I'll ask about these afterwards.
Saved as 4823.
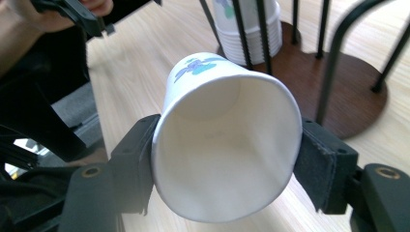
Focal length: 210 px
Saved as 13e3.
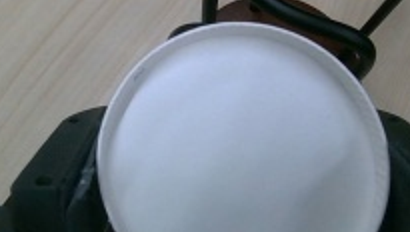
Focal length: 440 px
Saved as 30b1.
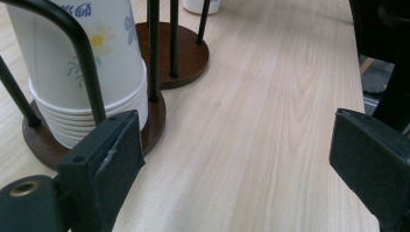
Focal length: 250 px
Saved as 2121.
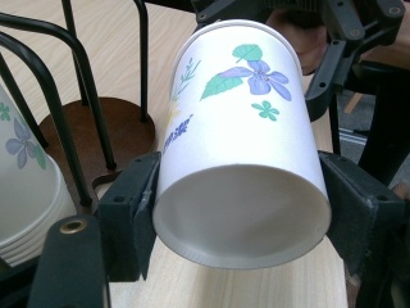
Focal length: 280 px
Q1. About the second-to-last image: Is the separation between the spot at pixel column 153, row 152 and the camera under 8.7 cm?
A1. no

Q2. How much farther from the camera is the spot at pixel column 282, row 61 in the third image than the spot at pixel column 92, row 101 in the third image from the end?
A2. 4.4 cm

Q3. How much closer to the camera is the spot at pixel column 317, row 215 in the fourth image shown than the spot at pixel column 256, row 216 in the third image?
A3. 11.1 cm

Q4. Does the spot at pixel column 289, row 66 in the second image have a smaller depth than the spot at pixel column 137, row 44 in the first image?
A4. yes

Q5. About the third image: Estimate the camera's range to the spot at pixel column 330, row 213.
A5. 18.9 cm

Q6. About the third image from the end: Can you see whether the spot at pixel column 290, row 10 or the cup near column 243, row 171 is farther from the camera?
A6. the spot at pixel column 290, row 10

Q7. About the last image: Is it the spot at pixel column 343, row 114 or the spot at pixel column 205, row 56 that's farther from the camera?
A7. the spot at pixel column 343, row 114

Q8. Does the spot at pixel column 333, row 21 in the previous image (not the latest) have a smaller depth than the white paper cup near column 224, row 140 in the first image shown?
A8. no

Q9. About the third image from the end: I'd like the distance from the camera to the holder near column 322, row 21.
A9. 14.4 cm

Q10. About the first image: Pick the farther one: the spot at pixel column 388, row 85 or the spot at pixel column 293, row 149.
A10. the spot at pixel column 388, row 85

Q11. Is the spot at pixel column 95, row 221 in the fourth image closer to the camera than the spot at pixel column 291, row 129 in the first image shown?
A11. yes

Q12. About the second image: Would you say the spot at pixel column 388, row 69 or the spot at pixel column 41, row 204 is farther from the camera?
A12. the spot at pixel column 388, row 69

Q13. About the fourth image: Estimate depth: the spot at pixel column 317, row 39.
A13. 19.7 cm

